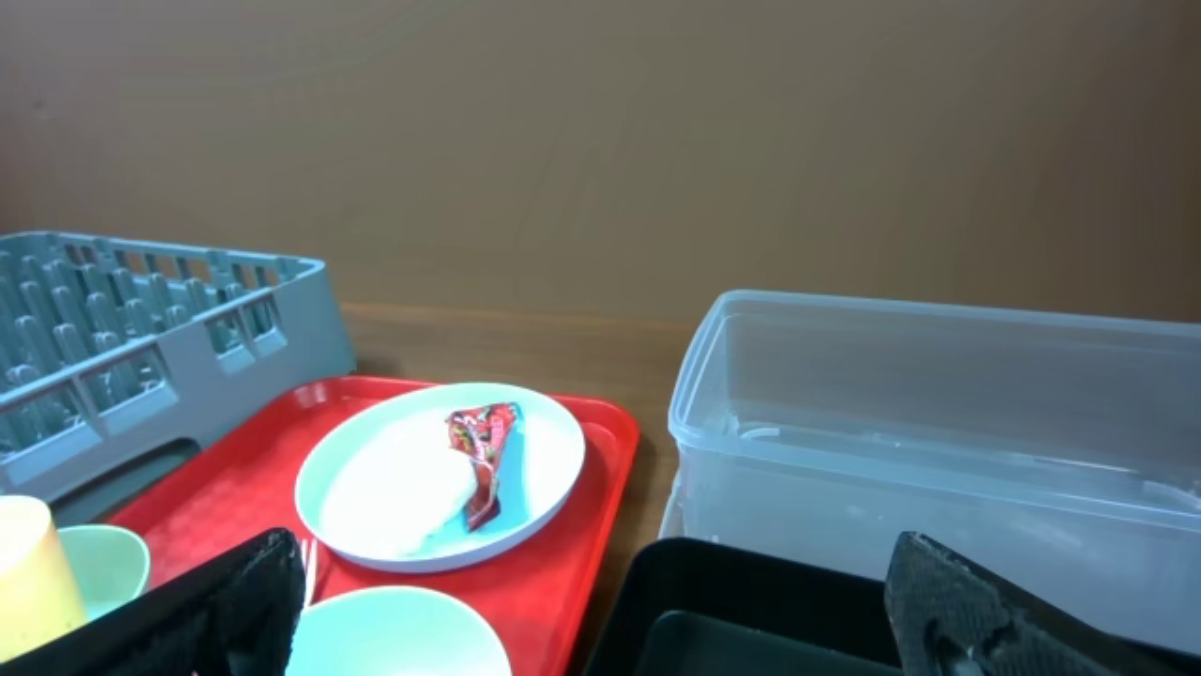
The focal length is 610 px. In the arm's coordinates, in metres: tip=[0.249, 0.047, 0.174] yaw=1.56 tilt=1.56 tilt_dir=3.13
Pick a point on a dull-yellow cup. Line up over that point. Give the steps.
Dull-yellow cup: at (40, 590)
Where the gripper would land: below the image
Offset right in the image ≈ -0.230 m
Offset up in the image ≈ 0.107 m
Image right, in the arm's axes = (cos(yaw), sin(yaw)) = (cos(1.56), sin(1.56)) = (0.011, 1.000)
Image up, in the arm's axes = (-sin(yaw), cos(yaw)) = (-1.000, 0.011)
Move = offset right × image right + offset up × image up = -0.230 × (0.011, 1.000) + 0.107 × (-1.000, 0.011) = (-0.110, -0.229) m
Target = tip + move = (0.249, 0.047) + (-0.110, -0.229) = (0.139, -0.182) m
Length of the move = √((-0.110)² + (-0.229)²) = 0.254 m
Lined up already (within 0.02 m)? 0.254 ≥ 0.02, so no
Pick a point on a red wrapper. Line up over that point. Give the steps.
Red wrapper: at (481, 425)
Where the gripper would land: below the image
Offset right in the image ≈ -0.090 m
Offset up in the image ≈ 0.304 m
Image right, in the arm's axes = (cos(yaw), sin(yaw)) = (cos(1.56), sin(1.56)) = (0.011, 1.000)
Image up, in the arm's axes = (-sin(yaw), cos(yaw)) = (-1.000, 0.011)
Move = offset right × image right + offset up × image up = -0.090 × (0.011, 1.000) + 0.304 × (-1.000, 0.011) = (-0.305, -0.087) m
Target = tip + move = (0.249, 0.047) + (-0.305, -0.087) = (-0.056, -0.040) m
Length of the move = √((-0.305)² + (-0.087)²) = 0.317 m
Lined up already (within 0.02 m)? 0.317 ≥ 0.02, so no
